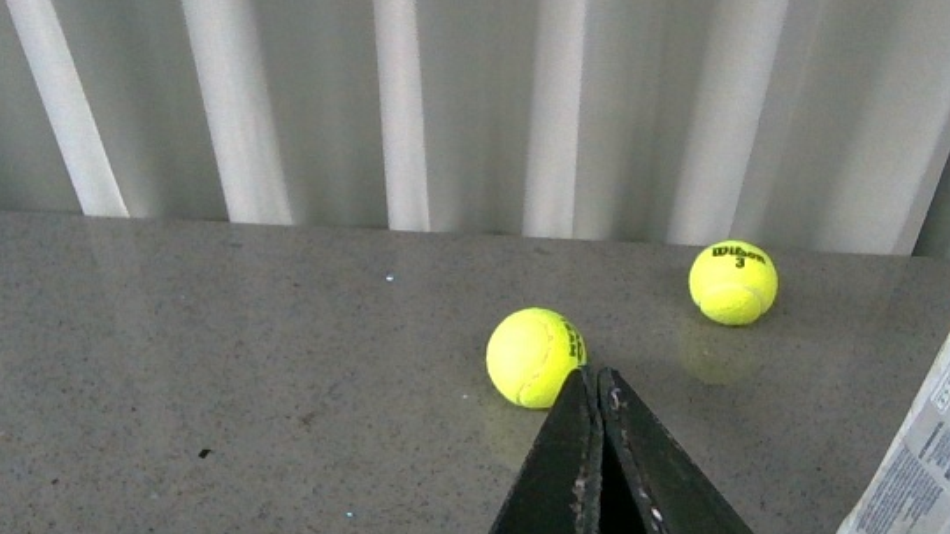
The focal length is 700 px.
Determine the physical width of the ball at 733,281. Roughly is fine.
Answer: 7 centimeters
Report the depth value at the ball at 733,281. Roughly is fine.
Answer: 55 centimeters
